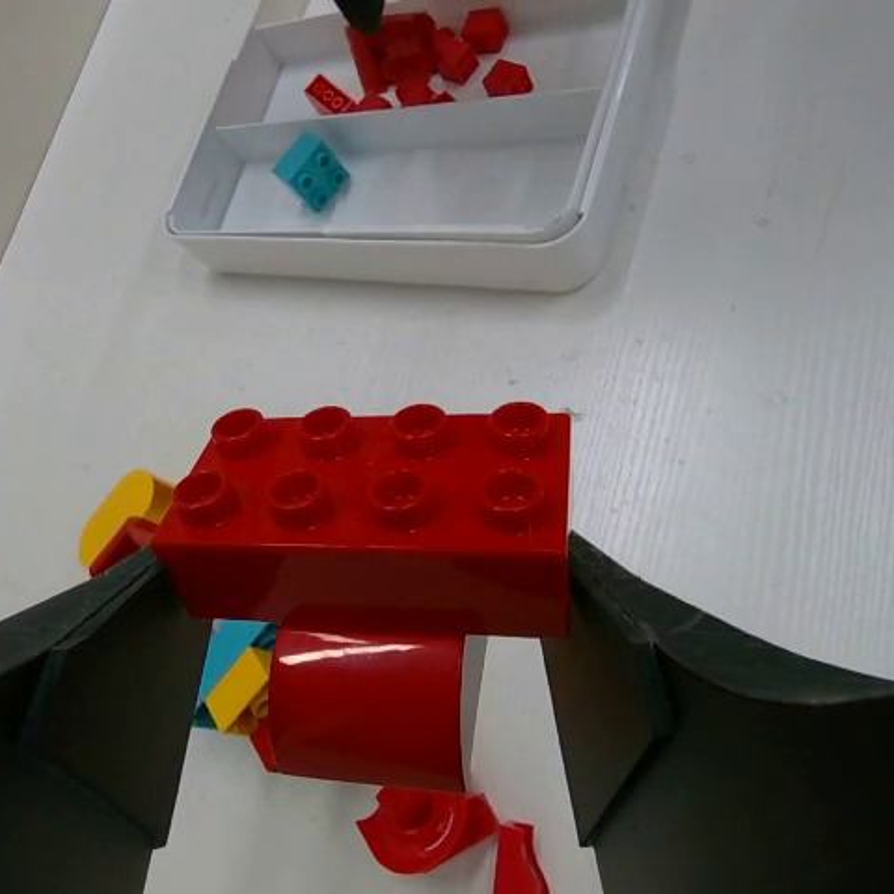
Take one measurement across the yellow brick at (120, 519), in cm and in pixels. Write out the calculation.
Actual size: about 6.4 cm
Edge pixels: (80, 560), (161, 480)
Size in pixels = sqrt((161 - 80)^2 + (560 - 480)^2) = 114 px
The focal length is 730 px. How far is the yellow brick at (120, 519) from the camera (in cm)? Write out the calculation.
Distance = focal length * actual size / size in pixels = 730 * 6.4 / 114 = 41.0 cm
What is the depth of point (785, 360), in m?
0.30
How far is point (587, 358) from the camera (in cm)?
34.2
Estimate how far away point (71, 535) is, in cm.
46.6
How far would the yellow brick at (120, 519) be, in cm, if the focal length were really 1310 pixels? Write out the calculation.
Distance = focal length * actual size / size in pixels = 1310 * 6.4 / 114 = 73.5 cm
